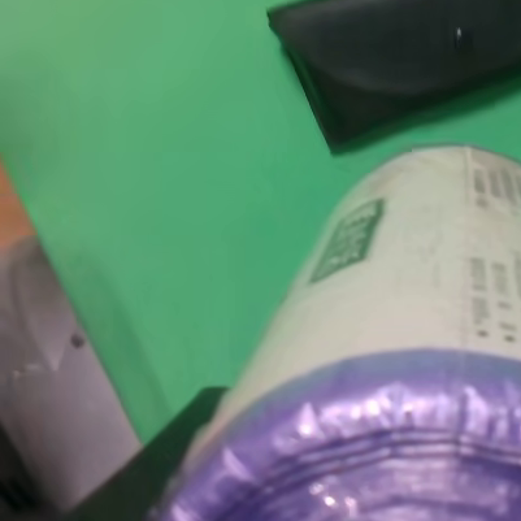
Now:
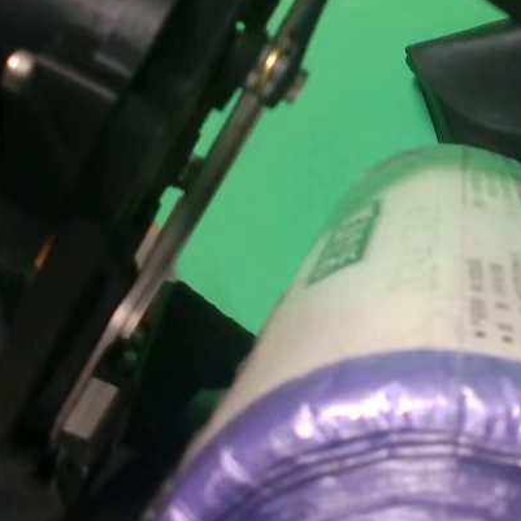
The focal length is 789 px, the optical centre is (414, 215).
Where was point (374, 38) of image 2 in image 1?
[238, 8]
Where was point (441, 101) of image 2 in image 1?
[310, 66]
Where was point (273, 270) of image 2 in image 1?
[158, 252]
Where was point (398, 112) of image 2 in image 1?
[270, 81]
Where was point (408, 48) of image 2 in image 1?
[269, 12]
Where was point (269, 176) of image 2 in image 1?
[144, 157]
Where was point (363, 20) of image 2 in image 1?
out of view
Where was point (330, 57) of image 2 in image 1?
[195, 31]
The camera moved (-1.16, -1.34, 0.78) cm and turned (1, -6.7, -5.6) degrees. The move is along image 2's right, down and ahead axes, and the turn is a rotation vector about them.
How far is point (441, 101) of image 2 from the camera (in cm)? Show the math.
In image 1: (310, 66)
Lens distortion: small
Without the rotation = (310, 66) rotated by (-1, 6.7, 5.6) degrees = (417, 76)
Shift in y = 76 - 101 = -25 px
Pixels from centre = 76 - 215 = -139 px
Depth = (focal length × move down - pixels from centre × move ahead) / shift = (789 × (-1.34) - (-139) × 0.78) / (-25) = (-1057.26 - (-108.42)) / (-25) = -948.84 / (-25) = 38.0 cm
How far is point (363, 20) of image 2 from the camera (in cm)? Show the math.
In image 1: out of view, so can't triangulate
Estimated depth ≈ 43.0 cm
